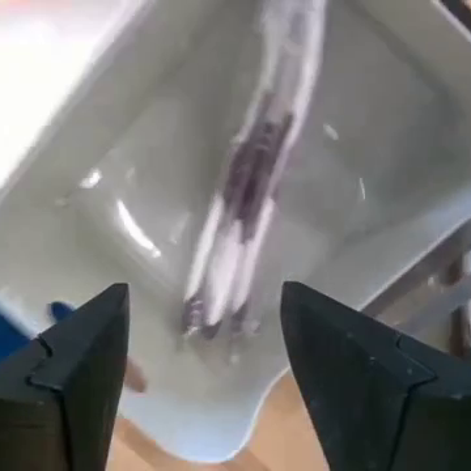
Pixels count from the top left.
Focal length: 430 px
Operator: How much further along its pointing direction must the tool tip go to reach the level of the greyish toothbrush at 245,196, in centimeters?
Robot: About 10.5cm, forward only.
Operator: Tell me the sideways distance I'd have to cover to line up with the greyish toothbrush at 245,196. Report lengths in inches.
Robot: 0.9in to the right, more or less.
